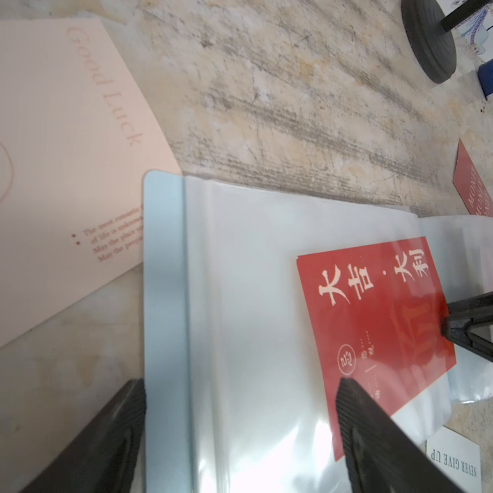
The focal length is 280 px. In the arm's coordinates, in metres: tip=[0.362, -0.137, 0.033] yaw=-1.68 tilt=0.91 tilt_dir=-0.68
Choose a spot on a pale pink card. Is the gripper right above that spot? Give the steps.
Pale pink card: at (10, 141)
Going straight down, the gripper lands at: (221, 388)
Offset right in the picture ≈ -0.077 m
Offset up in the picture ≈ 0.077 m
Picture right, in the arm's axes = (cos(yaw), sin(yaw)) = (cos(-1.68), sin(-1.68)) = (-0.109, -0.994)
Picture up, in the arm's axes = (-sin(yaw), cos(yaw)) = (0.994, -0.109)
Move = offset right * picture right + offset up * picture up = -0.077 * (-0.109, -0.994) + 0.077 * (0.994, -0.109) = (0.085, 0.068) m
Goal = tip + move = (0.362, -0.137) + (0.085, 0.068) = (0.447, -0.069) m
Distance to move = sqrt(0.085^2 + 0.068^2) = 0.109 m
Lined up (within 0.02 m)? 0.109 >= 0.02, so no
